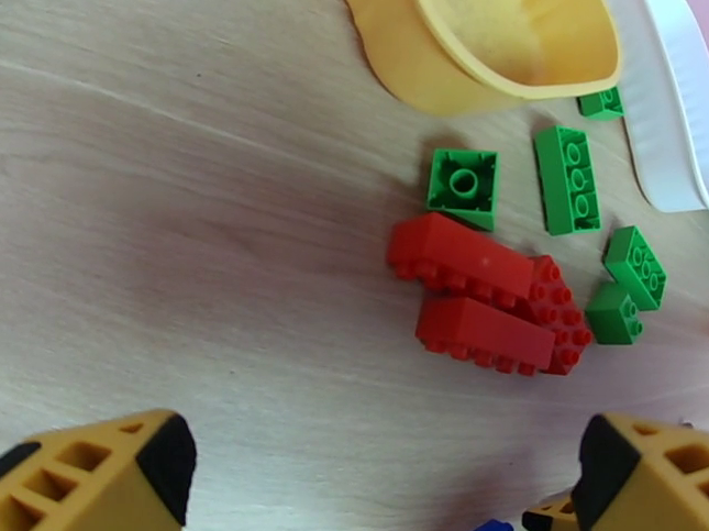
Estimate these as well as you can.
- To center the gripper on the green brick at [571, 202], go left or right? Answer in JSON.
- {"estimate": "right"}
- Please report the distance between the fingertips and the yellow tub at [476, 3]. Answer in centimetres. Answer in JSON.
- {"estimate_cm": 26.2}
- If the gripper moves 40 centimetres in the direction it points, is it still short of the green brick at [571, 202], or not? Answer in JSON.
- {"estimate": false}
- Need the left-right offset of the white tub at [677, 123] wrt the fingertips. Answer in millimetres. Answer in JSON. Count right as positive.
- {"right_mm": 221}
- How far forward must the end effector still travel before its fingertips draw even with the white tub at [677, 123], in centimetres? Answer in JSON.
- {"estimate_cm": 23.1}
